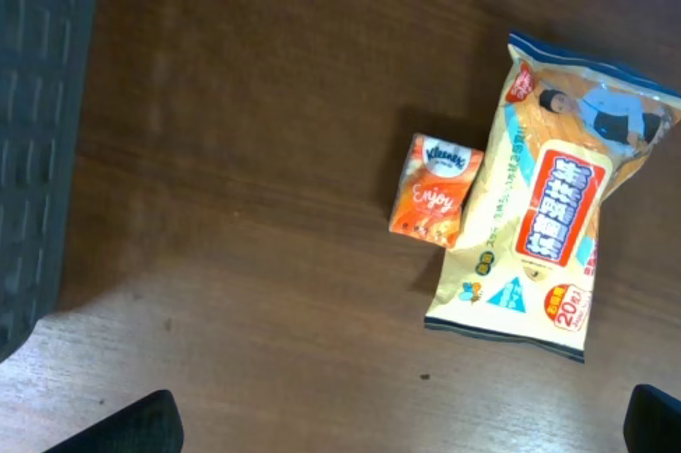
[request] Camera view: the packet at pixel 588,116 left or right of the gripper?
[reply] Right.
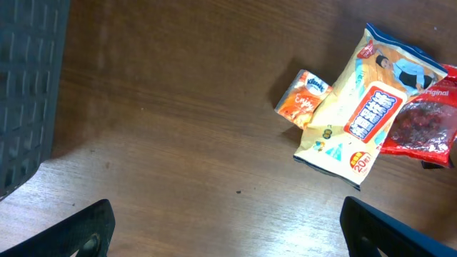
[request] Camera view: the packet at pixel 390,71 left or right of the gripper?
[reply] Right.
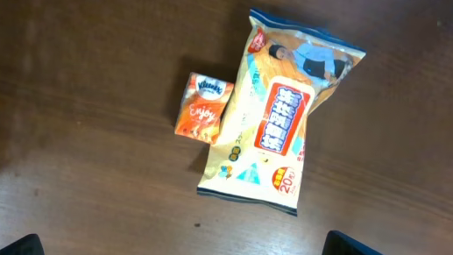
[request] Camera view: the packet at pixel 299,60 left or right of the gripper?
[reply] Right.
